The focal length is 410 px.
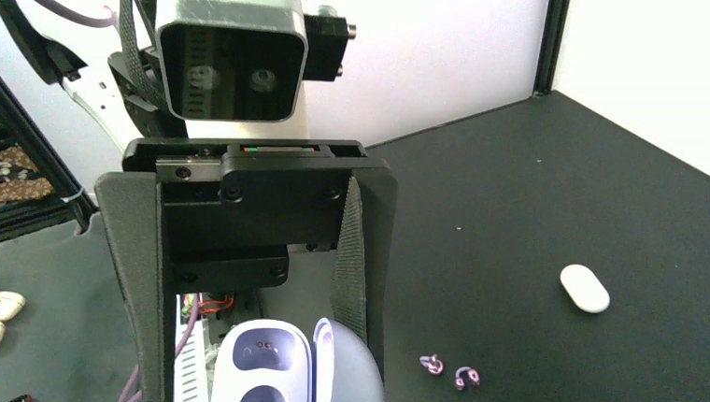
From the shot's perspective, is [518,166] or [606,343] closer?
[606,343]

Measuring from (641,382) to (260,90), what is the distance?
49.7cm

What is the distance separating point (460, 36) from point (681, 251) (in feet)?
1.766

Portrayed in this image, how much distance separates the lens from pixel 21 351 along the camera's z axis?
54.3 cm

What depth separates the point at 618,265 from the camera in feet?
1.754

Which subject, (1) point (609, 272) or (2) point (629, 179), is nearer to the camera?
(1) point (609, 272)

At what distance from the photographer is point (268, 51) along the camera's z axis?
0.376ft

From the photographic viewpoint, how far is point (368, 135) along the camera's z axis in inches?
35.05

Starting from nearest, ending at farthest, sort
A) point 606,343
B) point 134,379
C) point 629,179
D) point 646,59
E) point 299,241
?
point 299,241 < point 606,343 < point 134,379 < point 629,179 < point 646,59

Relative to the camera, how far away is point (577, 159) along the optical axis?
2.334ft

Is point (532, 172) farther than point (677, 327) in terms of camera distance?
Yes

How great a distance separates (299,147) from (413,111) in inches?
29.87

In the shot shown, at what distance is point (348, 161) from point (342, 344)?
0.079 meters

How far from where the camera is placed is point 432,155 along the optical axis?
776mm

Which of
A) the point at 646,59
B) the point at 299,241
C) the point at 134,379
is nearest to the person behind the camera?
the point at 299,241

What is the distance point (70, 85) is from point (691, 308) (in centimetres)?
73.4

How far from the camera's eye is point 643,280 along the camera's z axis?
0.512 m

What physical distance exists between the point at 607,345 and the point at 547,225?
0.195 meters

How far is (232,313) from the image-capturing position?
53.9cm

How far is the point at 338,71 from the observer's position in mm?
146

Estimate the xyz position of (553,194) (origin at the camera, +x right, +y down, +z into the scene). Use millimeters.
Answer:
(319, -10, 653)

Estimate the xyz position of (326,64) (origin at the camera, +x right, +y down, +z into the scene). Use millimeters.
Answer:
(-10, -47, 141)

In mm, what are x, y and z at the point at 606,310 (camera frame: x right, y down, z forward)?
(305, 133, 488)
